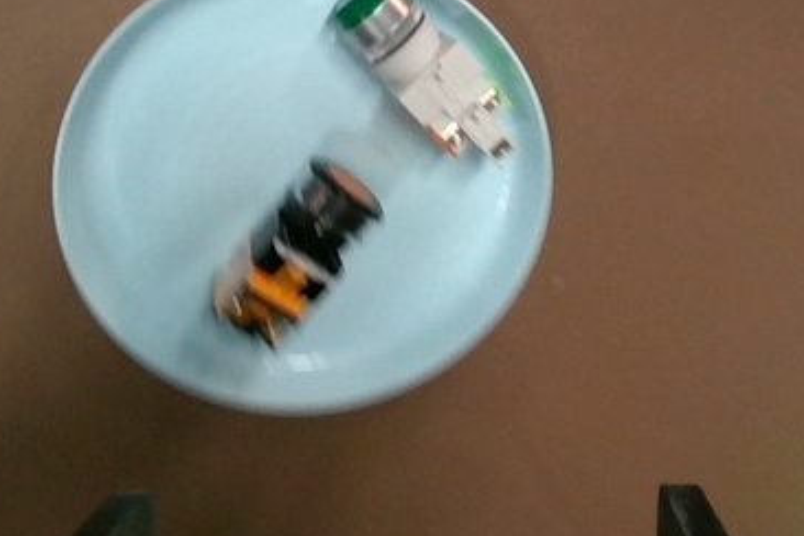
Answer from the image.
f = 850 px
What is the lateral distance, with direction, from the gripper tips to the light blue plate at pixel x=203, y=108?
left by 8.7 cm
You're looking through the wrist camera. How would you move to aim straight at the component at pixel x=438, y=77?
right by 0.0 cm and up by 8.7 cm
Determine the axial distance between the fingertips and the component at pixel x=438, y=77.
14.3 cm
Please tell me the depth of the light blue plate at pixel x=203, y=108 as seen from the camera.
31.4 cm
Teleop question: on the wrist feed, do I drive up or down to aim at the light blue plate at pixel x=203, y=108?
up
